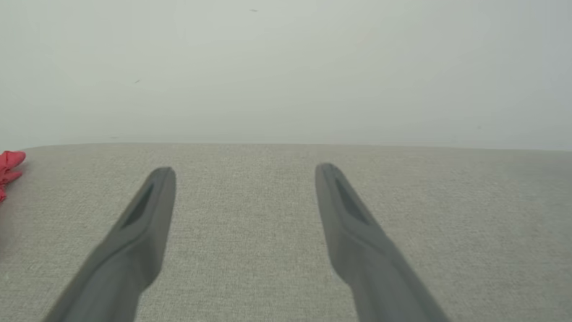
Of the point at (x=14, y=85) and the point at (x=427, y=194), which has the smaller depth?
point at (x=427, y=194)

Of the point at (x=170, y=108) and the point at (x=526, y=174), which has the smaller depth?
point at (x=526, y=174)

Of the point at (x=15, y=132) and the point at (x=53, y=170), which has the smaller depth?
point at (x=53, y=170)

